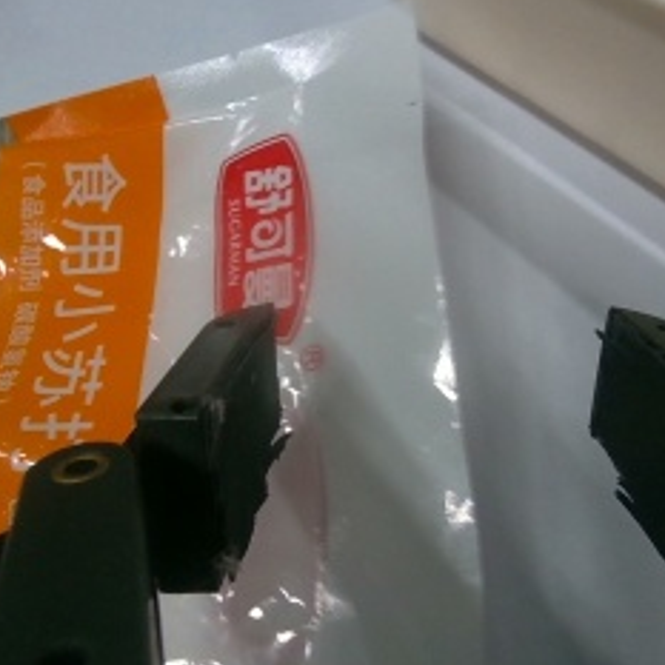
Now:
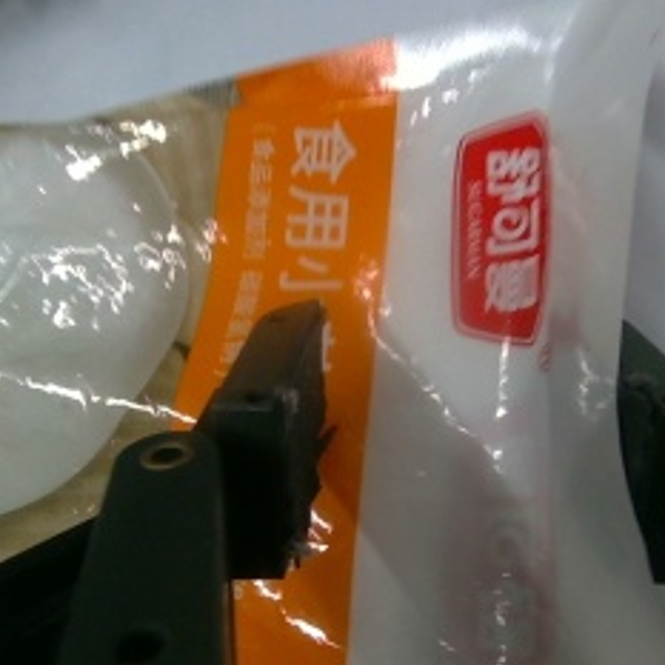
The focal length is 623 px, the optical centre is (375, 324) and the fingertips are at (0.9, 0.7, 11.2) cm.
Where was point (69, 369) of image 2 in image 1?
out of view
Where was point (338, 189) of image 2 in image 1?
[110, 218]
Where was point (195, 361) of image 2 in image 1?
out of view
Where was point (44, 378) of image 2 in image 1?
out of view
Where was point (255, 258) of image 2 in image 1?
[31, 289]
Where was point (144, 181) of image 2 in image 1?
out of view
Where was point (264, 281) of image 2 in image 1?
[40, 310]
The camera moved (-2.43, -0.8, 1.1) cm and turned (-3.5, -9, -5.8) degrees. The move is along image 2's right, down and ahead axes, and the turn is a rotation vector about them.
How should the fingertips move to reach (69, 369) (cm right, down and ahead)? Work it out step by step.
In image 1: out of view, so can't triangulate
Depth: about 11.5 cm
Right of the camera = (x - centre x) * depth / focal length = (69 - 375) * 11.5 / 623 = -5.6 cm
Down from the camera = (y - centre y) * depth / focal length = (369 - 324) * 11.5 / 623 = 0.8 cm
Offset = (right, down, depth) - fingertips = (-5.6, 0.8, 11.5) - (0.9, 0.7, 11.2) = (-6.5, 0.1, 0.3) cm
Would the fingertips close on that exact spot? no
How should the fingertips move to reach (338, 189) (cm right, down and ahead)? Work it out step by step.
In image 1: (110, 218)
Lens distortion: small
Without the rotation = (110, 218) rotated by (3.5, 9, 5.8) degrees = (230, 164)
Parallax in x = 230 - 338 = -108 px
Pixels from centre = 230 - 375 = -145 px
Depth = (focal length * move right - pixels from centre * move ahead) / parallax = (623 * (-2.43) - (-145) * 1.1) / (-108) = (-1513.89 - (-159.5)) / (-108) = -1354.39 / (-108) = 12.5 cm
Right of the camera = (x - centre x) * depth / focal length = (338 - 375) * 12.5 / 623 = -0.7 cm
Down from the camera = (y - centre y) * depth / focal length = (189 - 324) * 12.5 / 623 = -2.7 cm
Offset = (right, down, depth) - fingertips = (-0.7, -2.7, 12.5) - (0.9, 0.7, 11.2) = (-1.6, -3.4, 1.3) cm
Would the fingertips close on that exact spot? no
